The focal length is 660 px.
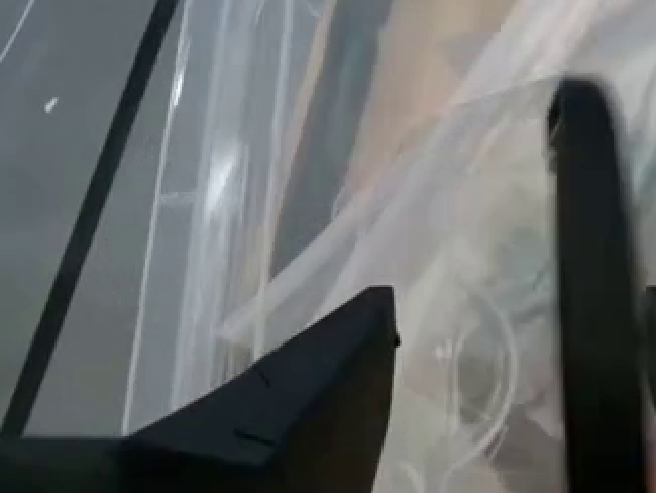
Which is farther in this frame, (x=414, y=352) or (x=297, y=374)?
(x=414, y=352)

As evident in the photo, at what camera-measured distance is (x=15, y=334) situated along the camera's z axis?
157.2 cm

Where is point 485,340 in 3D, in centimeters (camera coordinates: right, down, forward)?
(6.7, 4.0, 27.4)

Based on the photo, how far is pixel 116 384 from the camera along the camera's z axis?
137.9 centimetres

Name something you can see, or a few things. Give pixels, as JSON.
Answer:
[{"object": "black handle", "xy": [592, 304]}, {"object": "box", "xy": [227, 142]}]

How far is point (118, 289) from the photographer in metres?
1.457

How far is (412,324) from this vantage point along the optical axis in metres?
0.292

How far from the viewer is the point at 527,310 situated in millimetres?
267

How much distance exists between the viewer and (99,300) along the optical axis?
1473 mm

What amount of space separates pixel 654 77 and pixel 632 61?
13mm

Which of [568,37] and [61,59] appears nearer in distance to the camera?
[568,37]

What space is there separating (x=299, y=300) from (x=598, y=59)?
0.595ft

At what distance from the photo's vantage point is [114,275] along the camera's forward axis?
147.7 cm

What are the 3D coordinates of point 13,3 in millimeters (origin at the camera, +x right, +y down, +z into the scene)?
(-908, -717, 2047)

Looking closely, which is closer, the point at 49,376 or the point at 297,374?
the point at 297,374

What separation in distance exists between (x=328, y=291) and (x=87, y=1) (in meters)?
1.816

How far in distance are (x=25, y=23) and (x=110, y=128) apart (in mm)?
595

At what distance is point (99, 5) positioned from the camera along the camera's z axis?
1837mm
